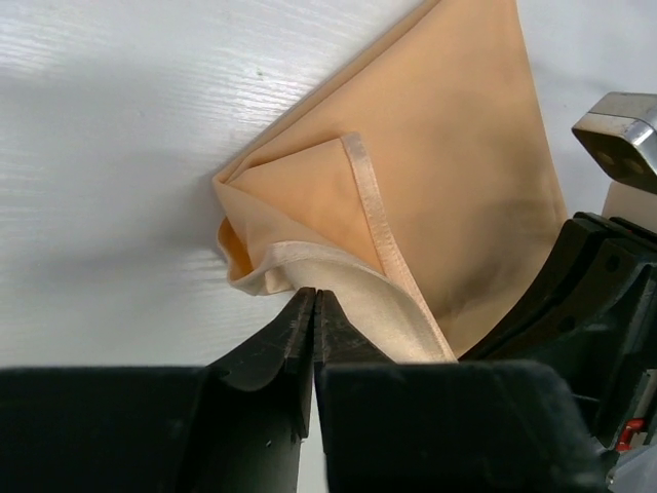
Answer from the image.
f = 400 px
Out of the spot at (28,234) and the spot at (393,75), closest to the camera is the spot at (28,234).
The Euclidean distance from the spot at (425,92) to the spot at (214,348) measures 169 mm.
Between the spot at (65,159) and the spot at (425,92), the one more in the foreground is the spot at (65,159).
